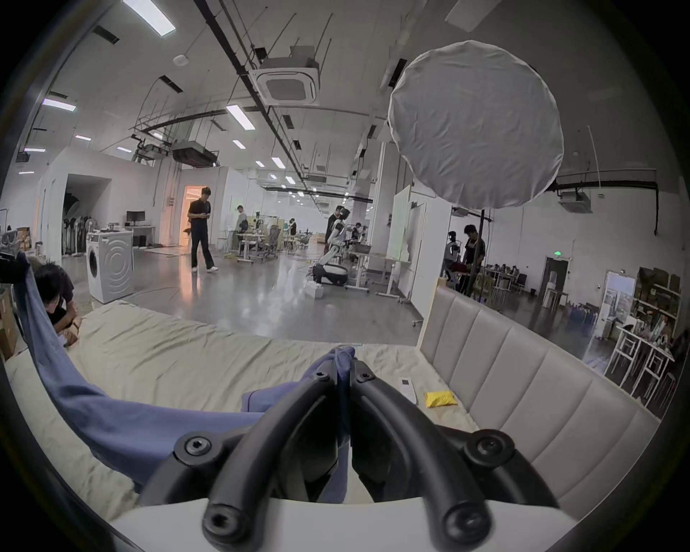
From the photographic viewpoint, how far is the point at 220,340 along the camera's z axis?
0.794m

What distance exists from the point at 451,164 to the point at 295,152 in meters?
7.845

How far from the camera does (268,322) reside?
2116 mm

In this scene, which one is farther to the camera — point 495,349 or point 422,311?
point 422,311

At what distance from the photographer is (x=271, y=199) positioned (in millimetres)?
6730

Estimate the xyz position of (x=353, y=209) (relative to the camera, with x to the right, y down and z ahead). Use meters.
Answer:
(0.294, -2.318, 6.814)

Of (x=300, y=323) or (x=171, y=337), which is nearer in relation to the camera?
(x=171, y=337)

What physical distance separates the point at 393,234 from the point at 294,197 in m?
4.436

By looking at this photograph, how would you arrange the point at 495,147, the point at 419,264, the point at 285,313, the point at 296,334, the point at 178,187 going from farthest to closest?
the point at 178,187 → the point at 419,264 → the point at 285,313 → the point at 296,334 → the point at 495,147

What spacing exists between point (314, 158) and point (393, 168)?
340.6cm

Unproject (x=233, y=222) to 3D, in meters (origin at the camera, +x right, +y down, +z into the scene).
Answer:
(-4.065, -1.959, 6.574)

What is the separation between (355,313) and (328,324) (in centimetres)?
56.8

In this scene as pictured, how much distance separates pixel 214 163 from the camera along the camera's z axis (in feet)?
18.289

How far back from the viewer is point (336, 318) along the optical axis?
250.5 cm

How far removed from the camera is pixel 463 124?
62.0 cm

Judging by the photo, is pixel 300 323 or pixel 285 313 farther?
pixel 285 313

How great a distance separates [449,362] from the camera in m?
0.716

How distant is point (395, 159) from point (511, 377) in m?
6.320

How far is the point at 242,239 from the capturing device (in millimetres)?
5567

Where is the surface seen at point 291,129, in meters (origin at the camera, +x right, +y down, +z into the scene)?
(-1.890, -5.193, 5.878)

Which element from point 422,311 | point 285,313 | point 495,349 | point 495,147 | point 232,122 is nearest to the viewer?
point 495,349

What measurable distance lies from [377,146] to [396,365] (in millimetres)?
6982

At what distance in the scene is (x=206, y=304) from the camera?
87.11 inches
